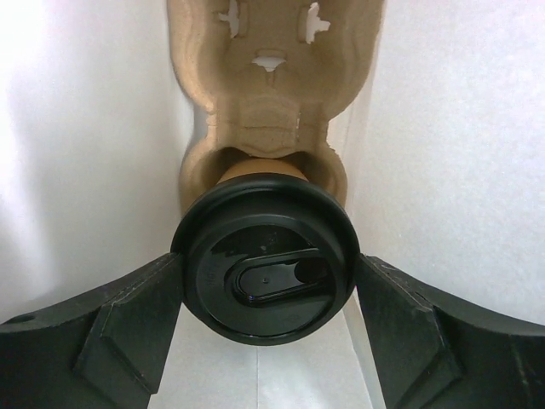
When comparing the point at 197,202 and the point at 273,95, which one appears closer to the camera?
the point at 197,202

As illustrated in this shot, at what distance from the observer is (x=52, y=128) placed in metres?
0.183

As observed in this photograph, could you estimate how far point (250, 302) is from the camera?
147 millimetres

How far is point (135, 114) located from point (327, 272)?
15.2cm

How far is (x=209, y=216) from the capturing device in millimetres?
137

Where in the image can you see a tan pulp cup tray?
(272, 77)

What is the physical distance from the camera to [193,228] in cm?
13.9

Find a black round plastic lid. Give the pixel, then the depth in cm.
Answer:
[265, 273], 14.2 cm

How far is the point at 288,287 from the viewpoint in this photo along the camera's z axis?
0.480 ft

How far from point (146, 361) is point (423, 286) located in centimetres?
9.0

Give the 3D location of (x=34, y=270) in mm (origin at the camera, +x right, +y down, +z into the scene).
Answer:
(-145, 41, 203)

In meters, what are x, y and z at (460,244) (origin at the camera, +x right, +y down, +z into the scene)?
(0.109, 0.024, 0.191)

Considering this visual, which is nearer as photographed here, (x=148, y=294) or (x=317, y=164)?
(x=148, y=294)

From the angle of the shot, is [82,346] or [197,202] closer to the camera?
[82,346]

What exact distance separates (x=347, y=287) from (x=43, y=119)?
0.180 metres

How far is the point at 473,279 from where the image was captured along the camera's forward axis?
0.617 feet

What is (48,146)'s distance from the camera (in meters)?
0.185

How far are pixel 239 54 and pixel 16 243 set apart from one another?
0.167m

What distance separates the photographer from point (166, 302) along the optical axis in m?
0.126
